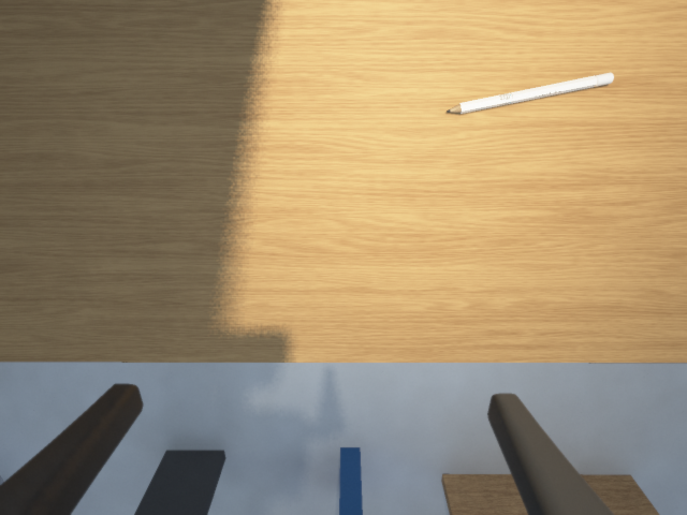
the pencil seen at x=534, y=93 lateral offset from the fingertips - Right by 0.173 m
the spot at x=464, y=152 sideways correction - Right by 0.119 m
the pencil seen at x=534, y=93 along-axis offset from fingertips - 0.303 m
